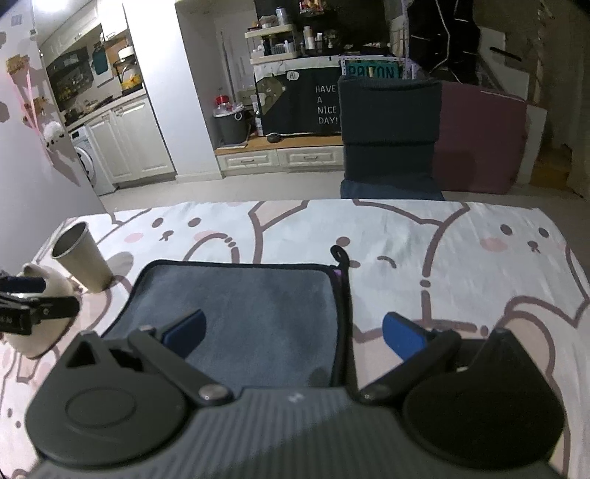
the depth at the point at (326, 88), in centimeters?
161
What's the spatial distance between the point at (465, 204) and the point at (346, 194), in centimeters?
64
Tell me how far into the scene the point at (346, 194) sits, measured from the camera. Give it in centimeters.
102
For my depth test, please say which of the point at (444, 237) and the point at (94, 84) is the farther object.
point at (94, 84)
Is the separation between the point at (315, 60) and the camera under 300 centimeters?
yes
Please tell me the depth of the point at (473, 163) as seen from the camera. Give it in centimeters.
147
